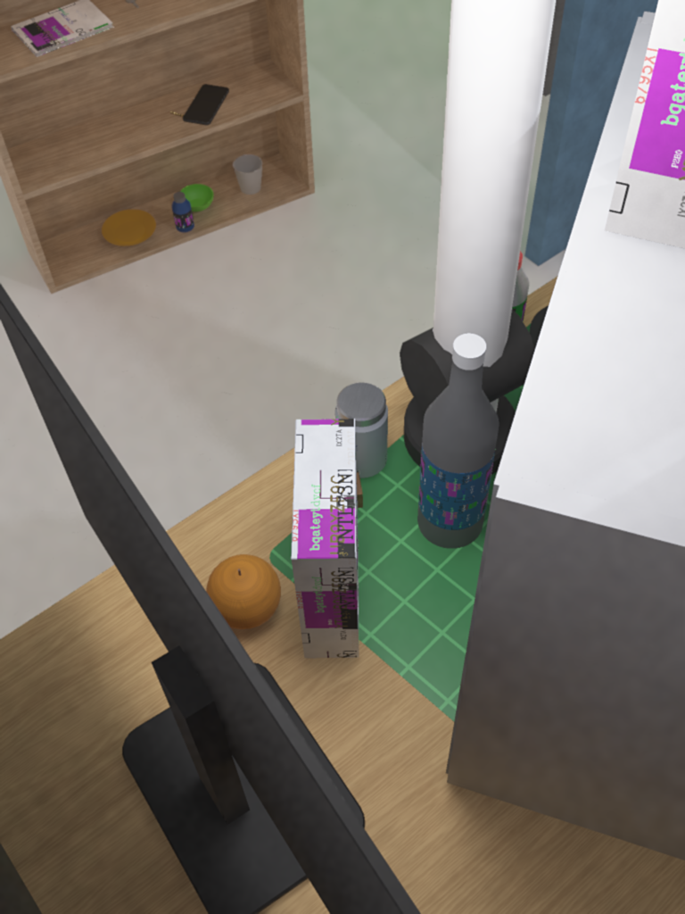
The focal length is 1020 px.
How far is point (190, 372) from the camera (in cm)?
245.1
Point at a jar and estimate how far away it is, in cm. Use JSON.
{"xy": [367, 425], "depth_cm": 113.7}
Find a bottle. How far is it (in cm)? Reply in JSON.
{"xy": [458, 452], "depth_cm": 101.1}
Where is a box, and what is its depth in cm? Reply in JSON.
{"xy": [325, 537], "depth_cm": 92.8}
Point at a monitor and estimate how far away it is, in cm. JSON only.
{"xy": [212, 707], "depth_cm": 77.4}
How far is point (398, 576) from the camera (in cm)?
114.2
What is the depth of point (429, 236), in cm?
270.5
